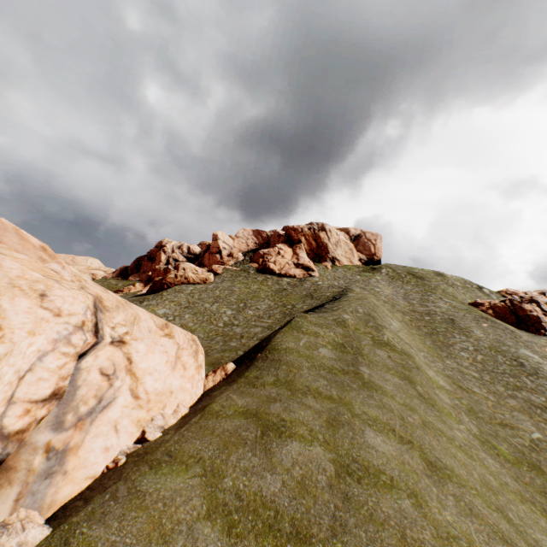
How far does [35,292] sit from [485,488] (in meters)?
18.2

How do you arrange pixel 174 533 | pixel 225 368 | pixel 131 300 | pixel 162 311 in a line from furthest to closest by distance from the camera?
pixel 131 300 > pixel 162 311 > pixel 225 368 > pixel 174 533

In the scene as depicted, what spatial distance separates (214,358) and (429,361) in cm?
1890

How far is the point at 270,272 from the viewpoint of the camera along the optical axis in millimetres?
55531

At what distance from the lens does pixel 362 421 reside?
485 inches

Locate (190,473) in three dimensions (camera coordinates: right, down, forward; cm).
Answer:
(-269, 647, 883)

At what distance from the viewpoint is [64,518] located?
300 inches

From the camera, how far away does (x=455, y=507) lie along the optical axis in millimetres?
9398

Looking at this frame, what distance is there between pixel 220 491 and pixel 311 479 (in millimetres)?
2972

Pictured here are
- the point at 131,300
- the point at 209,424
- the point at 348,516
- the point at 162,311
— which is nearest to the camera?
the point at 348,516

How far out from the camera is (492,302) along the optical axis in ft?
148

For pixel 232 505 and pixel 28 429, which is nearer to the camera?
pixel 28 429

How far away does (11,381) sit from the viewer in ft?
22.8

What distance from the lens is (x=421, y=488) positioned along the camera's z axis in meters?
9.54

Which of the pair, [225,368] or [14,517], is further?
[225,368]

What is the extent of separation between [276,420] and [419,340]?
2373cm

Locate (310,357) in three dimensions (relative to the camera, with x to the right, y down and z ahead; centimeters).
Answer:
(242, 549, 1783)

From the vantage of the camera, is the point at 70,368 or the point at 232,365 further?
the point at 232,365

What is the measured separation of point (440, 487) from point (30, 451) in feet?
45.3

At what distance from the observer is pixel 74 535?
702cm

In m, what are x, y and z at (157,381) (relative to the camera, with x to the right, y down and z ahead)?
(-5.61, 5.24, 13.26)

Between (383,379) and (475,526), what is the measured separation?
814 centimetres

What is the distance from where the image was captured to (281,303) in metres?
41.2
